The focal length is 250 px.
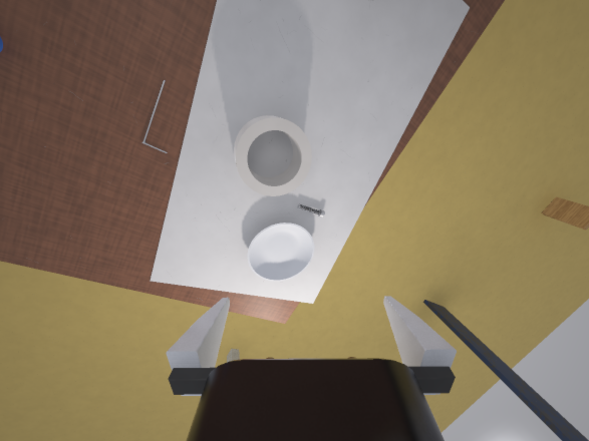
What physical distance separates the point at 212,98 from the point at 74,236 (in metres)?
0.282

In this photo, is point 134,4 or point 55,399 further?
point 55,399

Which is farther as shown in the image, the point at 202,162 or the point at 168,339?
the point at 168,339

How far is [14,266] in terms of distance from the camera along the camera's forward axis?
1.179m

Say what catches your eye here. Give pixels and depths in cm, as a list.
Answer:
- bowl (281,252): 46.7 cm
- bolt (313,210): 44.2 cm
- hex key (152,119): 33.1 cm

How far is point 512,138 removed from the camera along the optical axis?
64.71 inches

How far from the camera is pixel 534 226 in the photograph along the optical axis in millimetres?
2101

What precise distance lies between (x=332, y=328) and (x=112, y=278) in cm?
184.9

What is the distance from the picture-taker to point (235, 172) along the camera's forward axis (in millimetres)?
388

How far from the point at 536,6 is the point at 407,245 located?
56.43 inches

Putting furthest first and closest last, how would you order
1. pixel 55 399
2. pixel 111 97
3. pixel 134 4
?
pixel 55 399 → pixel 111 97 → pixel 134 4

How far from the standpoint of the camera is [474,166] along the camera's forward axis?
65.30 inches

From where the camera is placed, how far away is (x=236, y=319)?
1.673 m

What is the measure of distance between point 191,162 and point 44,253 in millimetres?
252

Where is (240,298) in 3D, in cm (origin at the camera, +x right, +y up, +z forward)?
(-10.9, -15.6, 49.3)

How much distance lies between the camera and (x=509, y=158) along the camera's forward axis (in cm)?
171.0

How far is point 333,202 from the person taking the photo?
1.498 feet

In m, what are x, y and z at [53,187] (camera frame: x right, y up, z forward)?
(-0.320, 0.043, 0.335)
